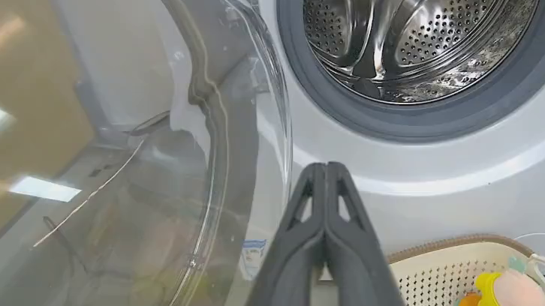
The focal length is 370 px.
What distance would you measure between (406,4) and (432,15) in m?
0.056

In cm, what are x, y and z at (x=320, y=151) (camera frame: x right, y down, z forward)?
(6.5, -0.3, 50.6)

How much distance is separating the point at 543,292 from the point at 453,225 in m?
0.150

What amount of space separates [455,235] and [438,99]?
223 mm

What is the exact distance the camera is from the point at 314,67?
43.5 centimetres

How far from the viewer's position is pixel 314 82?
1.466 ft

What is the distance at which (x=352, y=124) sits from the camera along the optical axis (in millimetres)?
475

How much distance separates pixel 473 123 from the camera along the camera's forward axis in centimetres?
44.1

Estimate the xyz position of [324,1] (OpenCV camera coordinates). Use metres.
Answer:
(0.104, -0.307, 0.734)

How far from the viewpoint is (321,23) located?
2.471ft

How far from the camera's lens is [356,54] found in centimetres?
79.8

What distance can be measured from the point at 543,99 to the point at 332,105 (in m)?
0.263

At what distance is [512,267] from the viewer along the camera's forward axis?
19.71 inches

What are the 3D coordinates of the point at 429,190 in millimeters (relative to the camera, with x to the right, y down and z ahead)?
(222, 54, 499)

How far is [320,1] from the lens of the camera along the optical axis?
73.1 cm

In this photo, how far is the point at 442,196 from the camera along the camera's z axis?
0.495m
